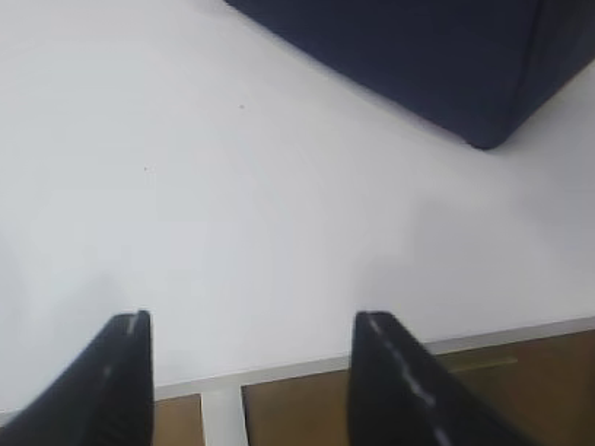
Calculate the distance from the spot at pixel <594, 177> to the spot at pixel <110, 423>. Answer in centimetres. 29.5 cm.
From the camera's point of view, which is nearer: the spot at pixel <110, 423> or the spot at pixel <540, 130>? The spot at pixel <110, 423>.
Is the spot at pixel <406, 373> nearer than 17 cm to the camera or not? Yes.
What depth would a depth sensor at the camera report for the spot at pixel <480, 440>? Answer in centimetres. 8.3 cm.
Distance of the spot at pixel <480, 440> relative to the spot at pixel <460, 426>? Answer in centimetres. 0.3 cm.
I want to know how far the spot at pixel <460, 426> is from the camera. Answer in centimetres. 8.6 cm.
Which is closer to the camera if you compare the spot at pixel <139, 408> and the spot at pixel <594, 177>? The spot at pixel <139, 408>.
